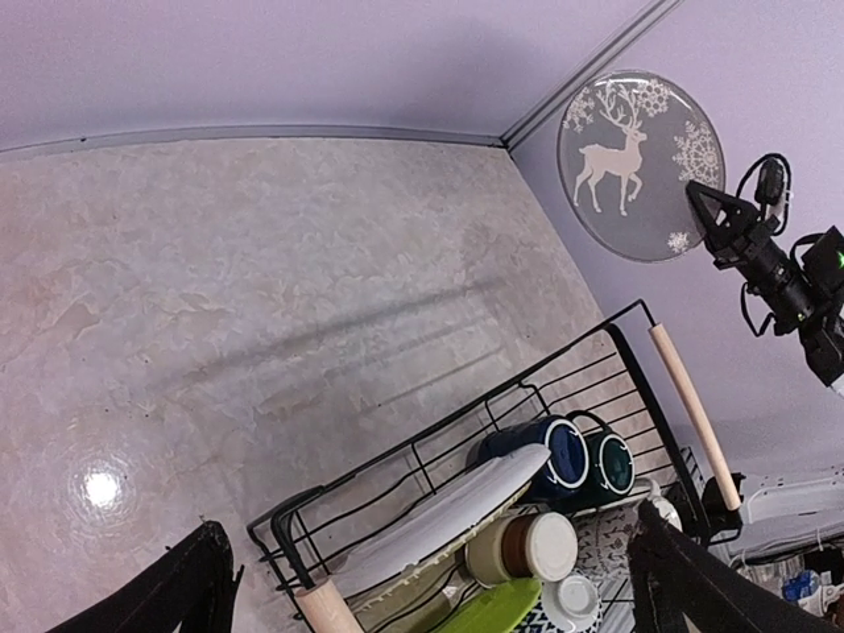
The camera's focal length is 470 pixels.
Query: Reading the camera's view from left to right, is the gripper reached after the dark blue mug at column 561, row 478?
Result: no
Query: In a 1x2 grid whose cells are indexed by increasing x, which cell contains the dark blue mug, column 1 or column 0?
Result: column 1
